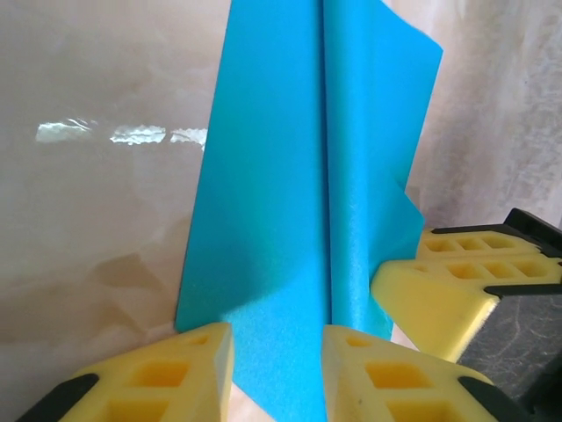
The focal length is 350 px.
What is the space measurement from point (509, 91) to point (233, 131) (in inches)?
7.86

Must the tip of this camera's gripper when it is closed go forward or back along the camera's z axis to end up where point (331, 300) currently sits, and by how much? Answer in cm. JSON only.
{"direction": "forward", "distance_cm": 3.0}

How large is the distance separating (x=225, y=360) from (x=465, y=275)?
0.083 meters

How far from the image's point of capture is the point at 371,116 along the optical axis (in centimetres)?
11.5

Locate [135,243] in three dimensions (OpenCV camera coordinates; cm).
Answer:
(-2.9, 0.6, 7.2)

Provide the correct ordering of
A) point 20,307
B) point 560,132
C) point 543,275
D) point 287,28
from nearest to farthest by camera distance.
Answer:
point 20,307
point 287,28
point 543,275
point 560,132

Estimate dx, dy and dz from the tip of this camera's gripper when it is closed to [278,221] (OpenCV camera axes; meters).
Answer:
(0.000, -0.032, 0.005)

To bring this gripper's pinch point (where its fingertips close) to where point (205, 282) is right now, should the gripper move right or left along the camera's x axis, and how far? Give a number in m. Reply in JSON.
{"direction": "left", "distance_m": 0.018}

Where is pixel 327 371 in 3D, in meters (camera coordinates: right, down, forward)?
(0.013, 0.040, 0.088)

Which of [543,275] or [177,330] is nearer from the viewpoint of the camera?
[177,330]

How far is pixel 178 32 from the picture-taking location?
0.066m

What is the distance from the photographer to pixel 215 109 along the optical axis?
7.6 cm

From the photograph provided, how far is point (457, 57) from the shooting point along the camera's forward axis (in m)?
0.146

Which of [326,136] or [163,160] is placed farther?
[326,136]

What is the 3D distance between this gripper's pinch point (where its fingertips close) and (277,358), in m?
0.025

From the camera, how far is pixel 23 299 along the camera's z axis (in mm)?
60

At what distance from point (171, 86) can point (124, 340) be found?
0.055m

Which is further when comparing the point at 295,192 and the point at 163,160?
the point at 295,192

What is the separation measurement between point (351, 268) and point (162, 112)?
0.250ft

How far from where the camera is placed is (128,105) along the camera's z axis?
64 millimetres

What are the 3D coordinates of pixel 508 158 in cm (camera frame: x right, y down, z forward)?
(16.1, -3.8, 23.6)

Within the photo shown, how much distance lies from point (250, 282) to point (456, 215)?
0.148 metres

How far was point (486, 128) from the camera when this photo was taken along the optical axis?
19.2 cm

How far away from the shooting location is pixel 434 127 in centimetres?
14.9

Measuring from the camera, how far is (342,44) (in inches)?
3.54

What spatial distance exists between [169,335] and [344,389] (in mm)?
43

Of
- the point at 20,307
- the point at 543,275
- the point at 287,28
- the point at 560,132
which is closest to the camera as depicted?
the point at 20,307
